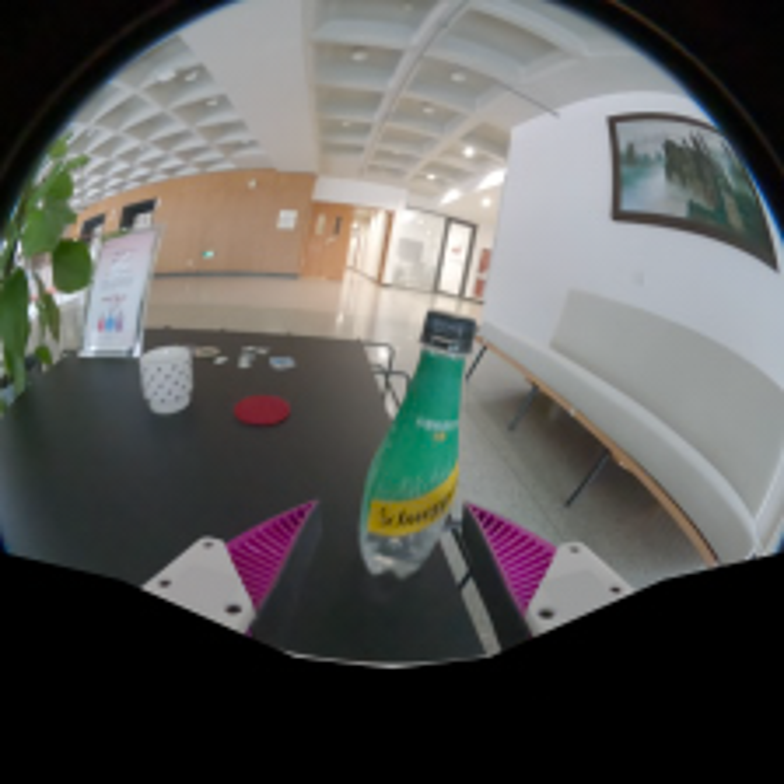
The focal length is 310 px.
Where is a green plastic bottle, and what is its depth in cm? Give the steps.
Pixel: (421, 449)
Opposite edges: (387, 438), (458, 456)
Apparent size = sqrt((458 - 387)^2 + (456 - 438)^2) = 73 px
Actual size: about 4.7 cm
Distance from the camera = focal length * actual size / apparent size = 310 * 4.7 / 73 = 20.0 cm
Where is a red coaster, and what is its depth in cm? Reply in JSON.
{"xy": [260, 411], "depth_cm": 44.3}
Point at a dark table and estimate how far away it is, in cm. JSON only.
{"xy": [141, 474], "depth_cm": 25.2}
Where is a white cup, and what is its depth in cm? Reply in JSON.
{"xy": [166, 379], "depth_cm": 35.0}
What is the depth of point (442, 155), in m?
4.429
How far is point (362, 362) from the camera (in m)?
0.745
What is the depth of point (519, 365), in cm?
142.4
